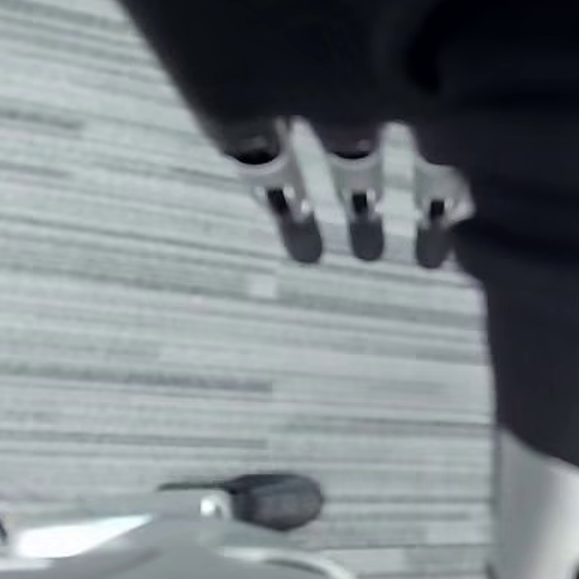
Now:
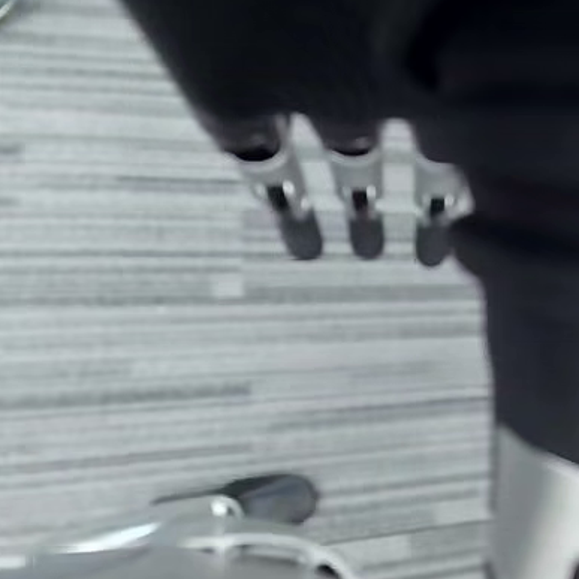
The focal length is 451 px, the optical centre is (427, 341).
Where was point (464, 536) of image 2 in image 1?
[456, 557]
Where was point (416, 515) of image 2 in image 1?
[413, 530]
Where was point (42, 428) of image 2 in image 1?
[62, 399]
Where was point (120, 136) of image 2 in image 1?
[180, 131]
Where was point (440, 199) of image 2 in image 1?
on the gripper
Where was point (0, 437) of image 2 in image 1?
[19, 402]
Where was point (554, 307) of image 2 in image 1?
on the gripper
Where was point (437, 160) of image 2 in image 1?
on the gripper
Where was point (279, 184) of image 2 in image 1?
on the gripper
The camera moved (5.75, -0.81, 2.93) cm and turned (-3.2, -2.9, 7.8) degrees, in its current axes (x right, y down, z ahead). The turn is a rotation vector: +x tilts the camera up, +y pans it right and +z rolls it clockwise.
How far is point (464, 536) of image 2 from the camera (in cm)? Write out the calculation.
In image 1: (456, 557)
Lens distortion: small
Without the rotation = (456, 557) rotated by (3.2, 2.9, -7.8) degrees = (505, 521)
Disparity in x = 505 - 464 = 41 px
Pixels from centre = 505 - 427 = 78 px
Depth = (focal length * move right - pixels from centre * move ahead) / disparity = (451 * 5.75 - 78 * 2.93) / 41 = (2593.25 - 228.54) / 41 = 2364.71 / 41 = 57.7 cm
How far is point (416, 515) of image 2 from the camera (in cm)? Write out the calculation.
In image 1: (413, 530)
Lens distortion: small
Without the rotation = (413, 530) rotated by (3.2, 2.9, -7.8) degrees = (459, 500)
Disparity in x = 459 - 416 = 43 px
Pixels from centre = 459 - 427 = 32 px
Depth = (focal length * move right - pixels from centre * move ahead) / disparity = (451 * 5.75 - 32 * 2.93) / 43 = (2593.25 - 93.76) / 43 = 2499.49 / 43 = 58.1 cm
